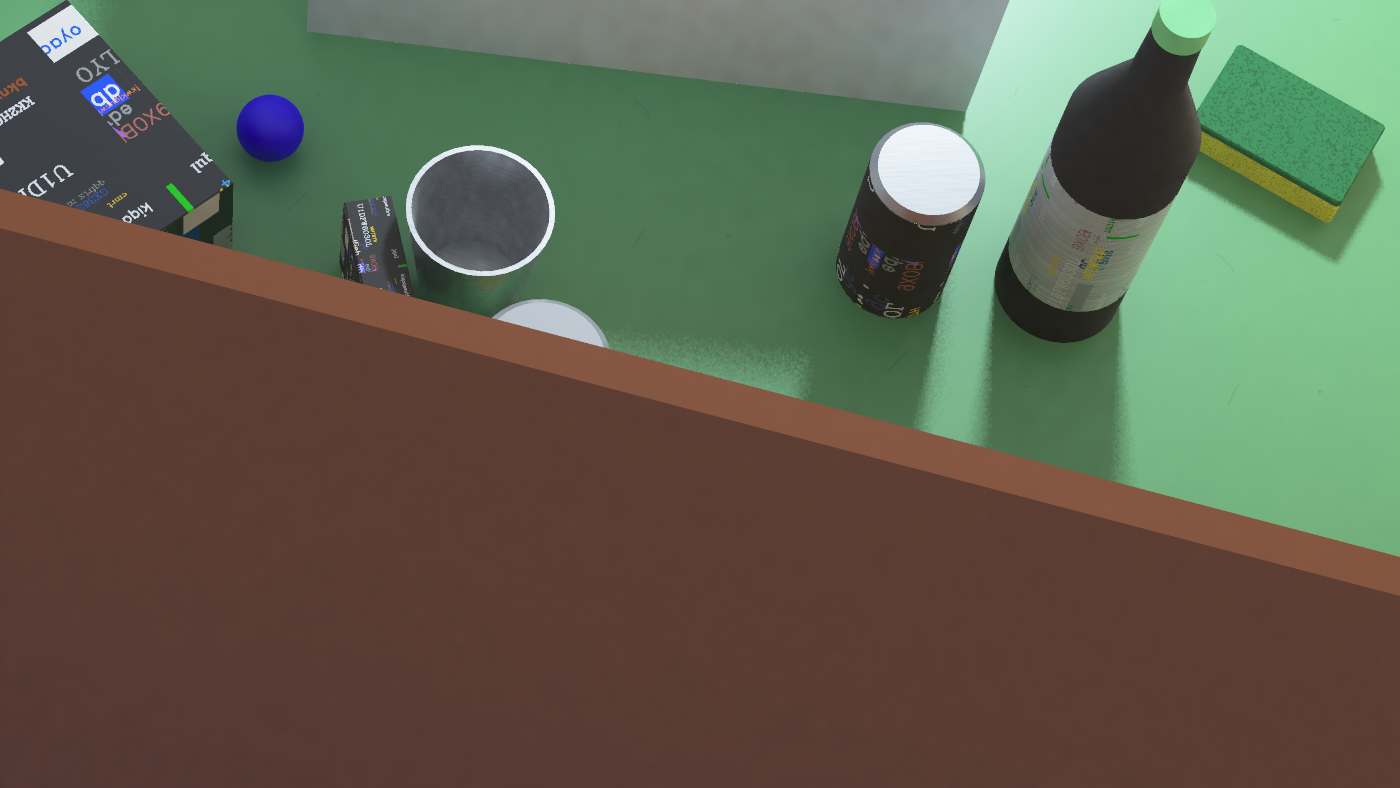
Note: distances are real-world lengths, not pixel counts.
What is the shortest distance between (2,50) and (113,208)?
118 millimetres

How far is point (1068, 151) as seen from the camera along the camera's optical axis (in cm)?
185.2

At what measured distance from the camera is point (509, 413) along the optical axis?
1.64 meters

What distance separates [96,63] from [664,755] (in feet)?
1.68

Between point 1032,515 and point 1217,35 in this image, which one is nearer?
point 1032,515

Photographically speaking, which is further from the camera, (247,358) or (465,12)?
(465,12)

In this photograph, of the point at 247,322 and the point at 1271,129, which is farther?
the point at 1271,129

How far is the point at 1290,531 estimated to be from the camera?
5.271 ft

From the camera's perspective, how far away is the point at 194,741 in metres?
2.14

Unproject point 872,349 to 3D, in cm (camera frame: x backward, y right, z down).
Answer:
(-198.6, 10.1, -2.6)

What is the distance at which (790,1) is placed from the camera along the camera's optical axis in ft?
6.46

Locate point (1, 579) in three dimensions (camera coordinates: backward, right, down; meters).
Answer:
(-1.975, -0.405, 0.108)

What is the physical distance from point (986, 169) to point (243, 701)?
552 millimetres

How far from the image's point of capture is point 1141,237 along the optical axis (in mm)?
1899

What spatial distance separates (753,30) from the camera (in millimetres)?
2000

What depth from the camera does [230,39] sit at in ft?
6.63

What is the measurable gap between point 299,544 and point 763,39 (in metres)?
0.42
